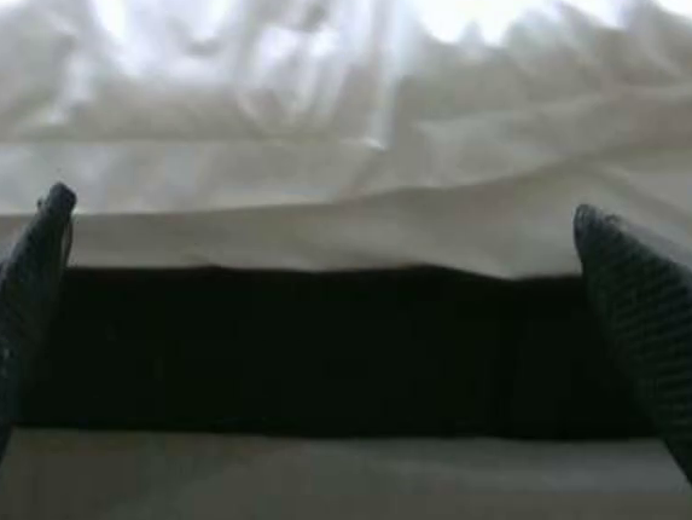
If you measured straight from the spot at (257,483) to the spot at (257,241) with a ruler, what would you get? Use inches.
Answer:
Estimated: 7.3 inches.
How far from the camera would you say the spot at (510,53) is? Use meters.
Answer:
I'd say 0.456 meters.
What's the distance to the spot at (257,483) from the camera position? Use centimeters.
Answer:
Roughly 55.4 centimeters.
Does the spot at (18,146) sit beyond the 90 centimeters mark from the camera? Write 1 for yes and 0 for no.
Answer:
0
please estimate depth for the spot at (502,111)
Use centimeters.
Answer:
The spot at (502,111) sits about 46.5 centimeters away.
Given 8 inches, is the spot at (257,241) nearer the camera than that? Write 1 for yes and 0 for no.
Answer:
0
